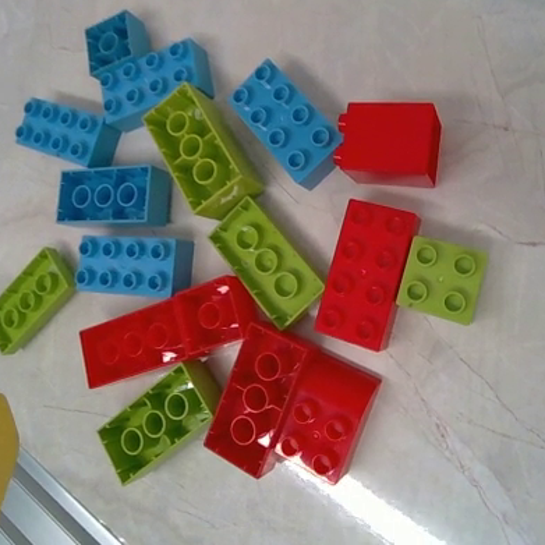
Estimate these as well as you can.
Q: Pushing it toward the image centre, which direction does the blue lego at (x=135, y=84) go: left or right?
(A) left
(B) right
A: B
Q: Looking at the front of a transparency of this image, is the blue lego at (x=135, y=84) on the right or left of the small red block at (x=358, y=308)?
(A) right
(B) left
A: B
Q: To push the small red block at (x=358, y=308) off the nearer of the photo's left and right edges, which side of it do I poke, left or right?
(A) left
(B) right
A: A
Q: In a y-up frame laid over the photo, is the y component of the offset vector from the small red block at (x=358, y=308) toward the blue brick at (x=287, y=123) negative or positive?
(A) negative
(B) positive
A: B
